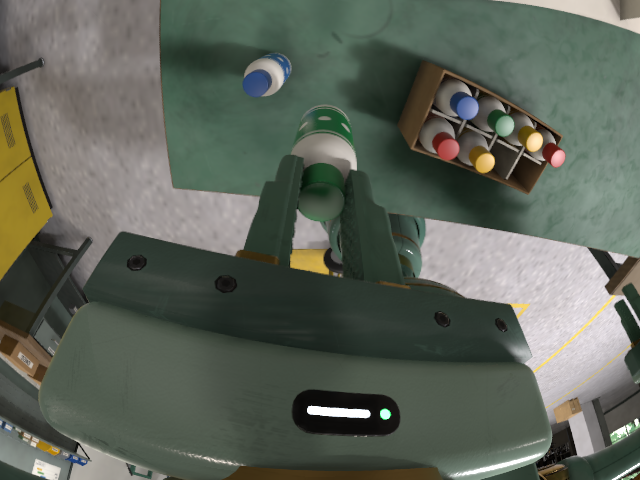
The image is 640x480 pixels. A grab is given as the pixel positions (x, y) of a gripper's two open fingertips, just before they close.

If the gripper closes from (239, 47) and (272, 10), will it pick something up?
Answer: No

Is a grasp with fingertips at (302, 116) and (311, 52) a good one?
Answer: No

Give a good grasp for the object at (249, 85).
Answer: [[230, 66], [298, 81]]

